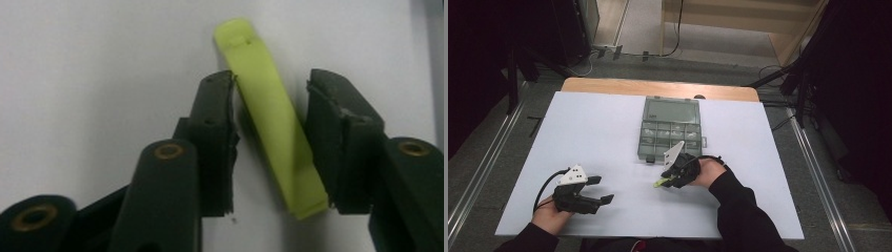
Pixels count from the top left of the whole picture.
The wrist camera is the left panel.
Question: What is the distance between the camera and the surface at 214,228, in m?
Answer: Depth: 0.105 m.

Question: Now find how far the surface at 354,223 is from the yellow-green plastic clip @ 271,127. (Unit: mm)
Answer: Somewhere around 40 mm.

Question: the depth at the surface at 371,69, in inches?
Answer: I'd say 4.2 in.

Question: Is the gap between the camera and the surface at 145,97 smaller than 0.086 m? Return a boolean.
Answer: False

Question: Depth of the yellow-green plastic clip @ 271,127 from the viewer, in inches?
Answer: Close to 3.8 in.

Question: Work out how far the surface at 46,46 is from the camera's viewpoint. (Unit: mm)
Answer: It's about 119 mm away.

